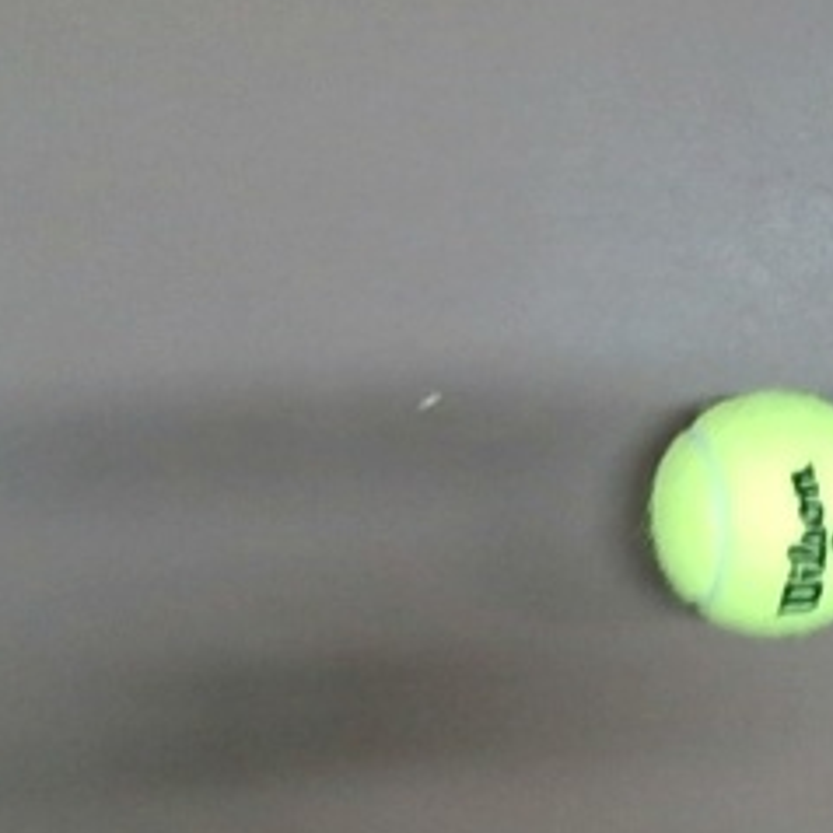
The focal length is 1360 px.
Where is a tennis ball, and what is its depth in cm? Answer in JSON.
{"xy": [775, 495], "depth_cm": 35.6}
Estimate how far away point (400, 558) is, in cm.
41.7
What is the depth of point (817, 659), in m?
0.419
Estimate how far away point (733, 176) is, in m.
0.407
